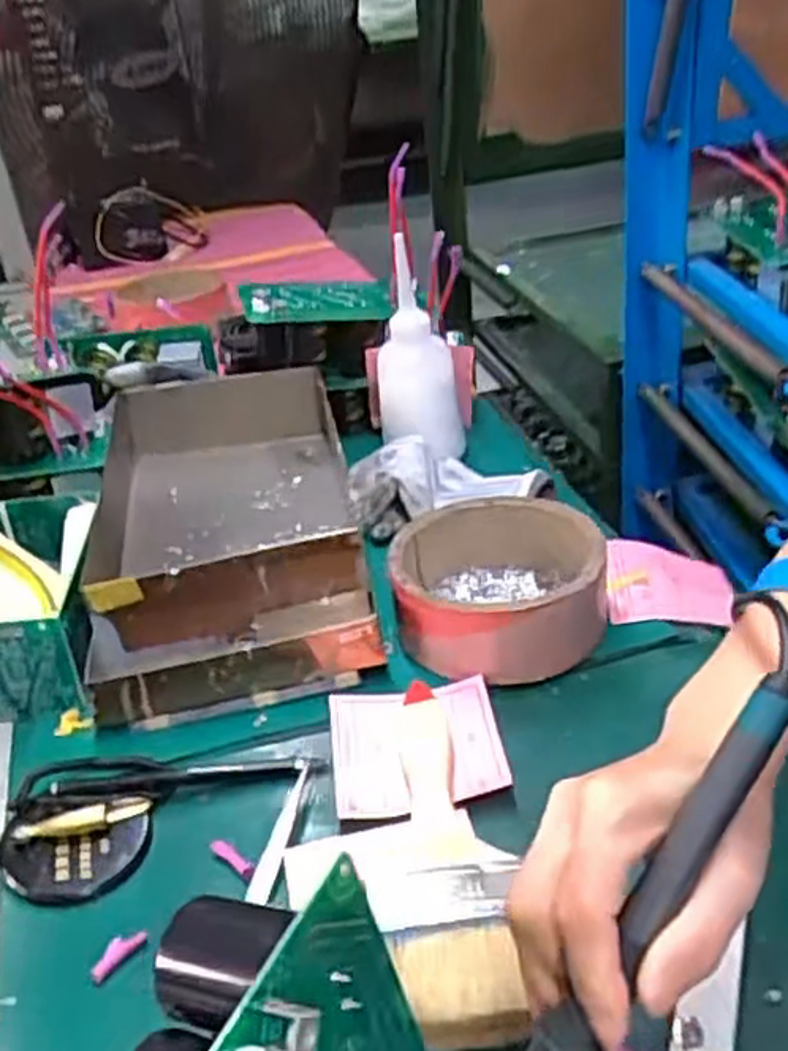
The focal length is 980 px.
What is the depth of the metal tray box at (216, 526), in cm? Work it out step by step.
Edge pixels: (233, 374), (233, 709)
True size: about 22.6 cm
Apparent size = 709 - 374 = 335 px
Distance from the camera = focal length * true size / apparent size = 980 * 22.6 / 335 = 66.1 cm
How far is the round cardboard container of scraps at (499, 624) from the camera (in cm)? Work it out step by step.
Edge pixels: (393, 591), (607, 591)
True size: about 12.6 cm
Apparent size = 607 - 393 = 214 px
Distance from the camera = focal length * true size / apparent size = 980 * 12.6 / 214 = 57.7 cm
